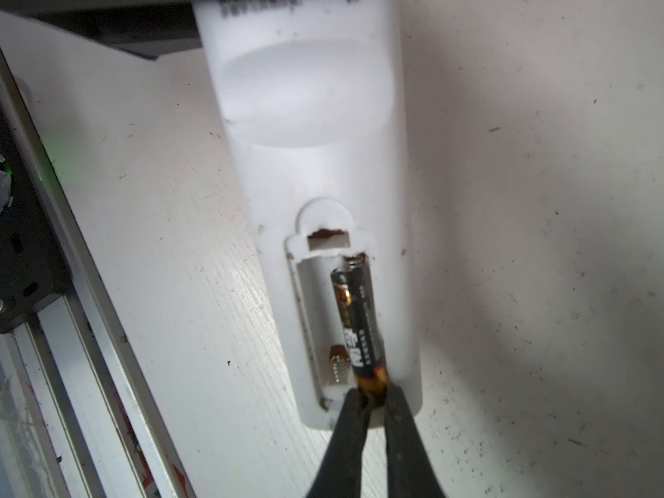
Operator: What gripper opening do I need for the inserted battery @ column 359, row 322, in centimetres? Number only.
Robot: 1.1
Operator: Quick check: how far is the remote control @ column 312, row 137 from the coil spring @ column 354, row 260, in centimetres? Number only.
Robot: 3.4
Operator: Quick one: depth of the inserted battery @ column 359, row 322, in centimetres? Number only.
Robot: 8.7
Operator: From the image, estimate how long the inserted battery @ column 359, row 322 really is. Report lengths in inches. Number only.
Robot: 1.7
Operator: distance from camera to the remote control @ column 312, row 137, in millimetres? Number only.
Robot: 75
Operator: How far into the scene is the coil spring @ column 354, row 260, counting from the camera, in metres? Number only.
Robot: 0.087
